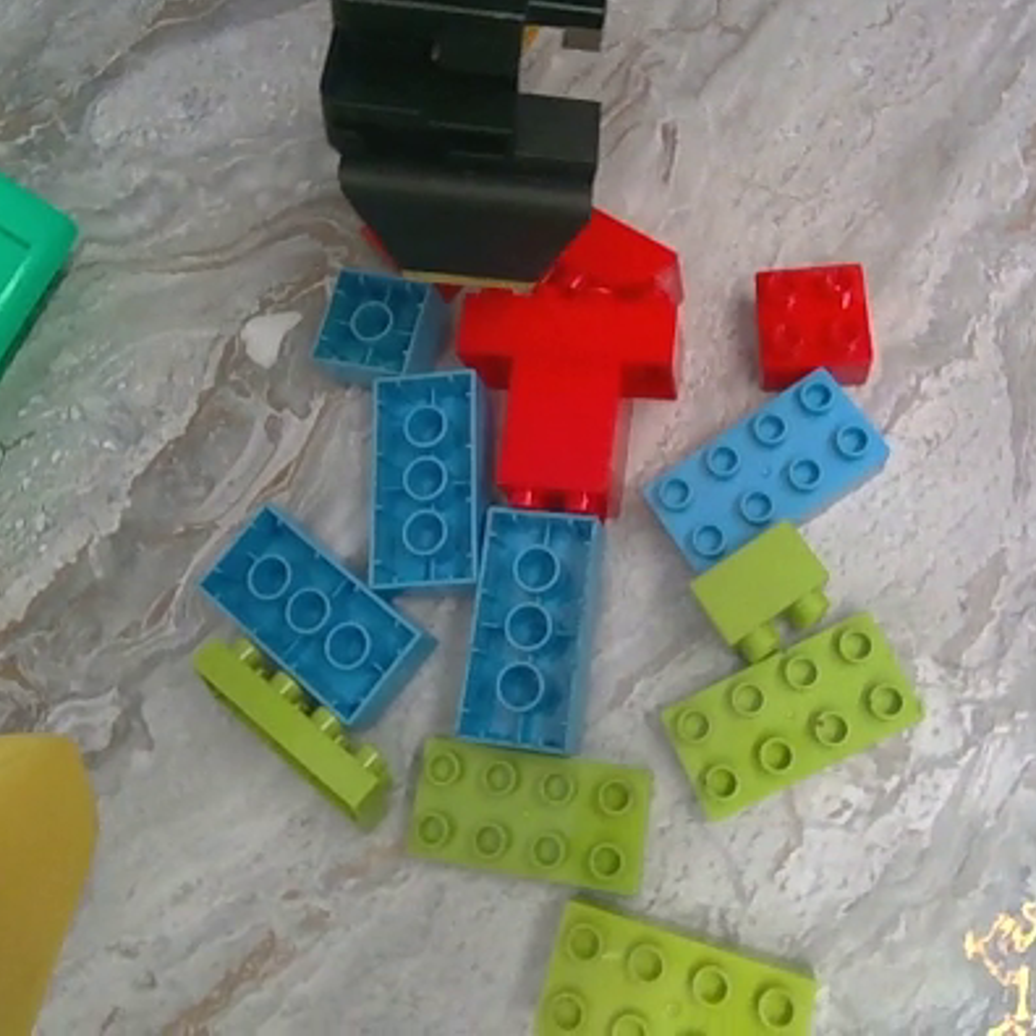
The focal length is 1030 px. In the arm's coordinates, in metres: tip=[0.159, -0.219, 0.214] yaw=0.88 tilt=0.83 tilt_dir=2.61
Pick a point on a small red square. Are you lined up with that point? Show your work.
Small red square: at (812, 323)
Spot straight below the gripper: (722, 803)
Gap right in the image ≈ 0.032 m
Gap up in the image ≈ 0.130 m
Image right, in the arm's axes = (cos(yaw), sin(yaw)) = (cos(0.88), sin(0.88)) = (0.637, 0.771)
Image up, in the arm's axes = (-sin(yaw), cos(yaw)) = (-0.771, 0.637)
Move = gap right × image right + gap up × image up = 0.032 × (0.637, 0.771) + 0.130 × (-0.771, 0.637) = (-0.080, 0.107) m
Goal = tip + move = (0.159, -0.219) + (-0.080, 0.107) = (0.079, -0.112) m
Length of the move = √((-0.080)² + 0.107²) = 0.134 m
Lined up (within 0.02 m)? 0.134 ≥ 0.02, so no
